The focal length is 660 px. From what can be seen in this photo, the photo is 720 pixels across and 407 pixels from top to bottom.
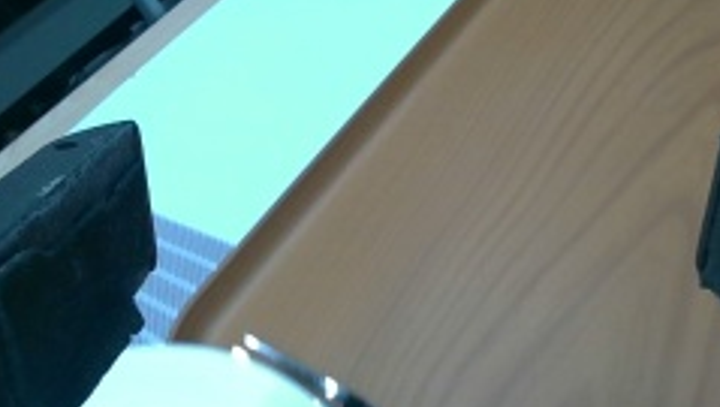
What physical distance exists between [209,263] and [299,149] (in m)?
0.073

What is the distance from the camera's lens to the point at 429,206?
0.830ft

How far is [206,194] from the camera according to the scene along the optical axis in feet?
1.058

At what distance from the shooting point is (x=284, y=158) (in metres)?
0.319

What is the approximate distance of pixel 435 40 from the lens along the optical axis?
324 mm

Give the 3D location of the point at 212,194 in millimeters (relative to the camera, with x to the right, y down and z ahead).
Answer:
(-71, -5, 320)

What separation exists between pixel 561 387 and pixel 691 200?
0.078m

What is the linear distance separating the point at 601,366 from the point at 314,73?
0.238 metres

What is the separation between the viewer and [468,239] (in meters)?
0.233

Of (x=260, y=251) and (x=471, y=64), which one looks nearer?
(x=260, y=251)

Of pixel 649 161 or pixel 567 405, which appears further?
pixel 649 161

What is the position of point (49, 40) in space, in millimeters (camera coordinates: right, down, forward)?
(-799, -421, 1699)

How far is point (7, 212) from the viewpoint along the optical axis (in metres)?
0.075

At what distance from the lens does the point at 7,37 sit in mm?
1652

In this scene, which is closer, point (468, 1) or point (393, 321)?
point (393, 321)

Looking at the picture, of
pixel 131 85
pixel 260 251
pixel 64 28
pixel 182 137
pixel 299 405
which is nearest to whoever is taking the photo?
pixel 299 405

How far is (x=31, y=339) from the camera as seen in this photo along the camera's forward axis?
72mm

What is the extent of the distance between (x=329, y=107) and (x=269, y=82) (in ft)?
0.196

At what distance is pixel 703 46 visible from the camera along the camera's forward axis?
0.847 feet

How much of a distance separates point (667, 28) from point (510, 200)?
11.3 cm

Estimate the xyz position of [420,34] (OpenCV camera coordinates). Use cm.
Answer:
(3.3, -9.3, 35.6)

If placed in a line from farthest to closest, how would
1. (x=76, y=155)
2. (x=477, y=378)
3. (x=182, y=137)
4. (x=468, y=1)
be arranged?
(x=182, y=137) > (x=468, y=1) > (x=477, y=378) > (x=76, y=155)

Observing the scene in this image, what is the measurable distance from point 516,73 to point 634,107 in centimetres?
5.9
